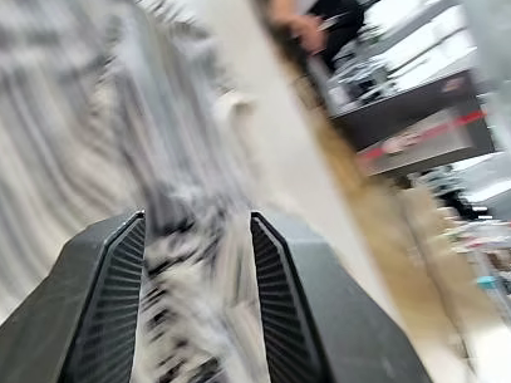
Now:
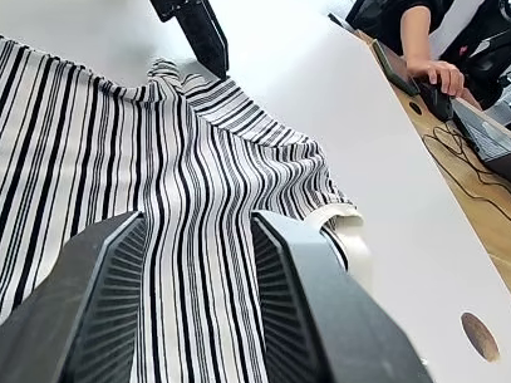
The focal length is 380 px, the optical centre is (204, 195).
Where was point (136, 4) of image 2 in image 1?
out of view
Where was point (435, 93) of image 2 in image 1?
[296, 47]
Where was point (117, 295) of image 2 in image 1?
on the gripper
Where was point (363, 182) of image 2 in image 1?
[239, 112]
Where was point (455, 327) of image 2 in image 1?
hidden
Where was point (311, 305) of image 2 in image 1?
on the gripper
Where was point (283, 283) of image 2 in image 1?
on the gripper
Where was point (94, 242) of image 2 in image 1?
on the gripper
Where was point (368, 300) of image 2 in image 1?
on the gripper
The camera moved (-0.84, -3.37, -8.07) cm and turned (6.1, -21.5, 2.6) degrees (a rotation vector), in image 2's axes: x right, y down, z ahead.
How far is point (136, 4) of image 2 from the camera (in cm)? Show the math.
In image 1: out of view, so can't triangulate
Depth by eye ≈ 40.3 cm
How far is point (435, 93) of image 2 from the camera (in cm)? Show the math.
In image 1: (296, 47)
Lens distortion: small
With the camera's turn undone = (296, 47) rotated by (-6.1, 21.5, -2.6) degrees = (456, 63)
Parallax in y = 63 - 93 = -30 px
Pixels from centre = 63 - 195 = -132 px
Depth = (focal length · move down - pixels from centre · move ahead) / parallax = (380 · (-3.37) - (-132) · (-8.07)) / (-30) = (-1280.6 - 1065.24) / (-30) = -2345.84 / (-30) = 78.2 cm
